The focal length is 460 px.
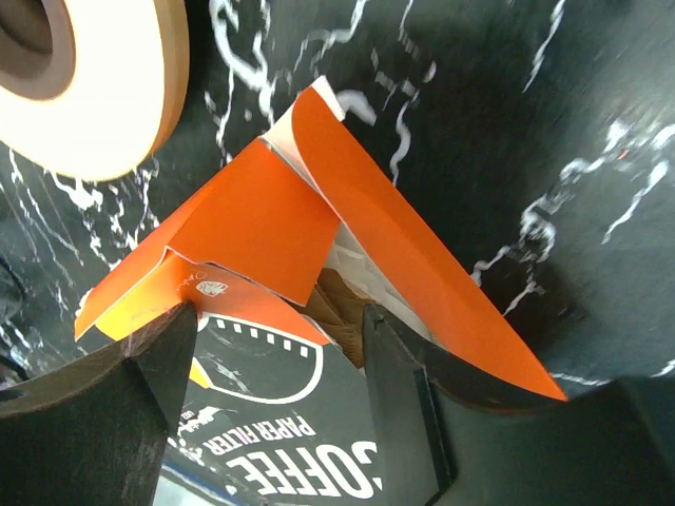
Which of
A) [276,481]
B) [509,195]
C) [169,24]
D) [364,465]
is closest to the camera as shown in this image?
[169,24]

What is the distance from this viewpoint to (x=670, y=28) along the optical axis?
0.312ft

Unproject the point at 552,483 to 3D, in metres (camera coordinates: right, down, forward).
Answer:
(0.021, 0.023, 0.047)

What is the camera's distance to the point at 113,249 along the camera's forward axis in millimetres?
233

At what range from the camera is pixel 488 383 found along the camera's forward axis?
8.1cm

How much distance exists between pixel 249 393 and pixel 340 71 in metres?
0.126

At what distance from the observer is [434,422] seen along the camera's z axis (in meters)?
0.073

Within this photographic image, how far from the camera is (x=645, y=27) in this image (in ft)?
0.316

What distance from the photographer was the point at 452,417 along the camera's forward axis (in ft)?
0.212

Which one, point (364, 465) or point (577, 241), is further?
point (364, 465)

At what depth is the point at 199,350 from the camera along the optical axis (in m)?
0.175

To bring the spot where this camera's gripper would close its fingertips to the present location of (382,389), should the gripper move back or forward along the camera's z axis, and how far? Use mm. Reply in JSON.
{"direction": "back", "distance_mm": 34}

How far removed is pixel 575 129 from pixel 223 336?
124 mm

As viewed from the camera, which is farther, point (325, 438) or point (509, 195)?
point (325, 438)

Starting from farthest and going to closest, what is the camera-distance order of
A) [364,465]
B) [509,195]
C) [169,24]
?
[364,465] > [509,195] > [169,24]

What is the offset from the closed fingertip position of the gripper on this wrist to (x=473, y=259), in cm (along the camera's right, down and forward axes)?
(6.3, -1.7, 0.2)

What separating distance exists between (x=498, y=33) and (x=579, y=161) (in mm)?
38

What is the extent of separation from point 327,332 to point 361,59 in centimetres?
7.8

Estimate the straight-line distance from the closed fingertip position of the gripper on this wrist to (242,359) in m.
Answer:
0.033

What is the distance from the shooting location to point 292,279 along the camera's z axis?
120 millimetres

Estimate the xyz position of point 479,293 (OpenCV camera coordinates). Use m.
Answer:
(0.040, 0.012, 0.135)

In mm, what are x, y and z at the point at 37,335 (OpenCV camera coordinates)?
(-266, 73, 381)

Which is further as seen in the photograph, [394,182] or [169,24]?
[394,182]

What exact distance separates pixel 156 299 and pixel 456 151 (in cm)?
10.1

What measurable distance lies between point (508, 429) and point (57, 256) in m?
0.289

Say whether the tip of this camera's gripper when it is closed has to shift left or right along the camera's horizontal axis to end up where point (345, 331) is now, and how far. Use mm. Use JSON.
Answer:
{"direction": "right", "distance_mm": 22}

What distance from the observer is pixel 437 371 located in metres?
0.088
